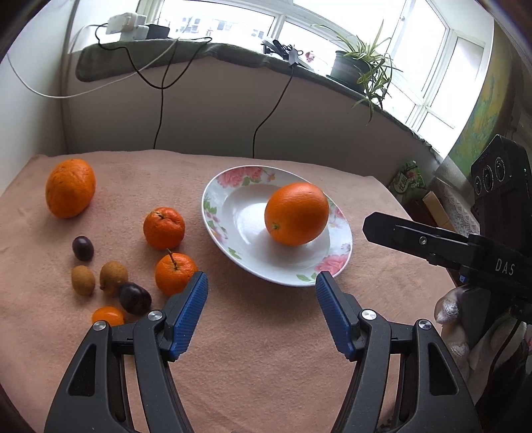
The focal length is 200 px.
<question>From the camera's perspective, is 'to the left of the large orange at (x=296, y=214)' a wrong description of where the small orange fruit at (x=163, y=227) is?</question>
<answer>no</answer>
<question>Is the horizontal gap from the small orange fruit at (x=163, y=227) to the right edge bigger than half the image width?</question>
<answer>yes</answer>
